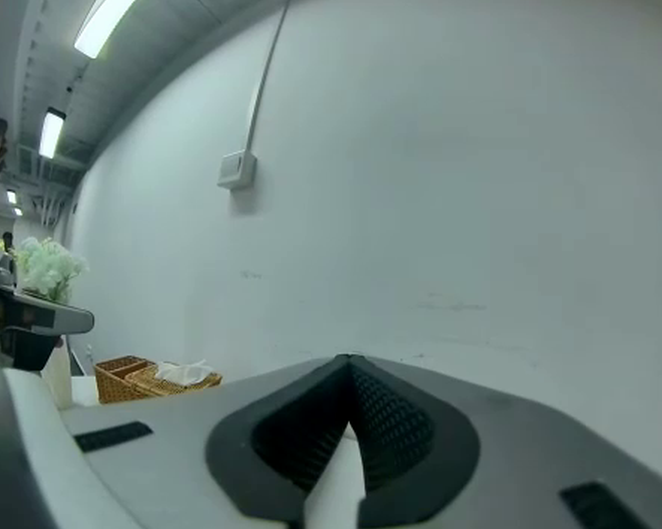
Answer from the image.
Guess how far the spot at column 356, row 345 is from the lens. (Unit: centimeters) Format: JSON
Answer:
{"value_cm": 40.5}
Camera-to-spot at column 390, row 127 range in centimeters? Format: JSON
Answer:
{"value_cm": 41.1}
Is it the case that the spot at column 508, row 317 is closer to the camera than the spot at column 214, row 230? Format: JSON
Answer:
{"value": true}
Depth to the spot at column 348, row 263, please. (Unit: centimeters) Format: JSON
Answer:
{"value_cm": 42.6}
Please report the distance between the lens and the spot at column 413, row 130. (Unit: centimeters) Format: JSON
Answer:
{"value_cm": 39.1}
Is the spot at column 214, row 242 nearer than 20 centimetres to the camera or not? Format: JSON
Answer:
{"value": false}
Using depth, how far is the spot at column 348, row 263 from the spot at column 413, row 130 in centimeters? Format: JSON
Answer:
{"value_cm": 29.8}
